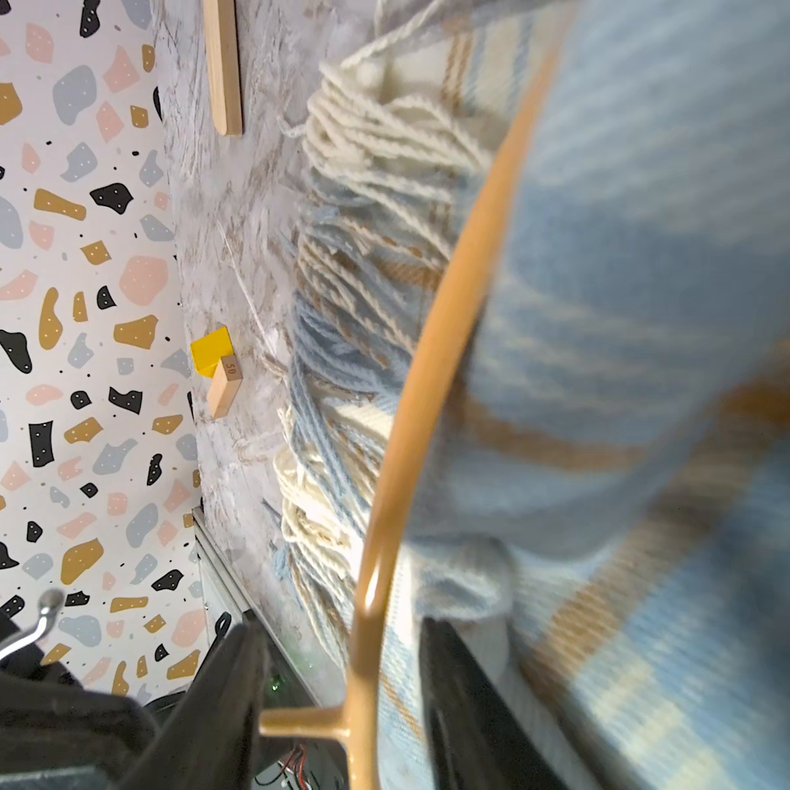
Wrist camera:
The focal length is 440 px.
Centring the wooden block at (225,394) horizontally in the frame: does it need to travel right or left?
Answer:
Right.
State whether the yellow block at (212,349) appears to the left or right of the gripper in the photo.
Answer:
Left.
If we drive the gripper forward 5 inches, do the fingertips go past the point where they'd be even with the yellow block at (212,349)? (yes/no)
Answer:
No.
